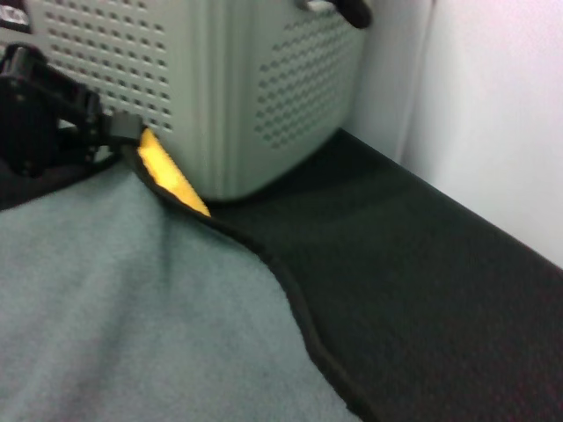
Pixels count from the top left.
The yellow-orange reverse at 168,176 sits 13 inches from the camera.
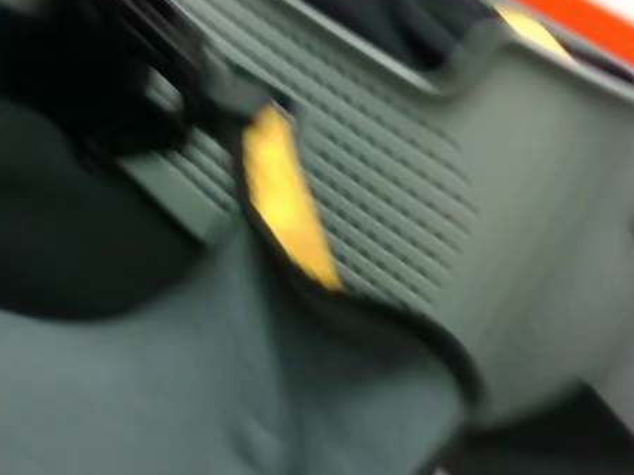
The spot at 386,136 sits 16 inches from the camera.
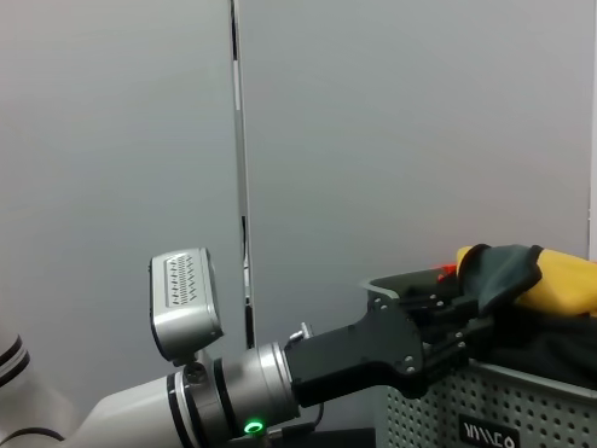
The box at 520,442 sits 19 inches from the camera.
